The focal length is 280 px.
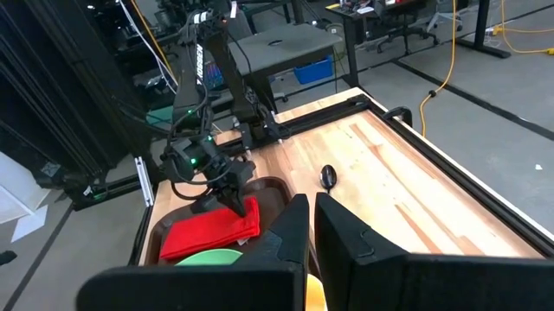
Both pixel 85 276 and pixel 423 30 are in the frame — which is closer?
pixel 85 276

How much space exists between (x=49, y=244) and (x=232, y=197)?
258.0cm

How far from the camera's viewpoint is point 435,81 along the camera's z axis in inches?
105.97

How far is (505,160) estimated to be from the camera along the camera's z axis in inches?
67.51

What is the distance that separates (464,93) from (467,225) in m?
2.37

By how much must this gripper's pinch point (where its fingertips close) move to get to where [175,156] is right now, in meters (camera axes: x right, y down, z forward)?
(-0.206, -0.019, 0.398)

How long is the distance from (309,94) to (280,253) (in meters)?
3.19

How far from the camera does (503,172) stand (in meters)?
1.65

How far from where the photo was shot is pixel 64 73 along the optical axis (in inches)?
98.23

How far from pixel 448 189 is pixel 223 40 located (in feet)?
1.96

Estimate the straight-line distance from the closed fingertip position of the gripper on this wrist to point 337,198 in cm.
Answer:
54.6

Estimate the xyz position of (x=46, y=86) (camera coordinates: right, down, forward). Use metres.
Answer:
(-2.043, -0.609, 2.390)

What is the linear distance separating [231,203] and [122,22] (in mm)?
3511

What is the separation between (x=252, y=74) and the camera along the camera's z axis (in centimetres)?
115.9

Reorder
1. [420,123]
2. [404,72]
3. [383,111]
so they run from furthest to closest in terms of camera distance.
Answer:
[404,72]
[420,123]
[383,111]

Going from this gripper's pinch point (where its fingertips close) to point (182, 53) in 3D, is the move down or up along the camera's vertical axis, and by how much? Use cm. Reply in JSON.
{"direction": "up", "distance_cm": 23.3}

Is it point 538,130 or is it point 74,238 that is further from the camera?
point 74,238

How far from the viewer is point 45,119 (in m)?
2.44

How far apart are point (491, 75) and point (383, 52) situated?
4.550 ft

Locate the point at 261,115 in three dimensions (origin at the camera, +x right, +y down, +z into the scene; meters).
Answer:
(-0.064, -0.129, 0.860)

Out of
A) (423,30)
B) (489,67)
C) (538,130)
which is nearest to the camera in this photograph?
(538,130)

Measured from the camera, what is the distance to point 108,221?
235.5 cm

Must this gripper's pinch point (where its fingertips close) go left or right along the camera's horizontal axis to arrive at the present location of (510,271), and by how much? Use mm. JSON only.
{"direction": "right", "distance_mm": 19}

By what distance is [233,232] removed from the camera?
61.7 cm

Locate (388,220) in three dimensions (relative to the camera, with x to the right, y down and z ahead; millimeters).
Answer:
(208, 126, 551)

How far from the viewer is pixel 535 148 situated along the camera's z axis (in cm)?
173.1
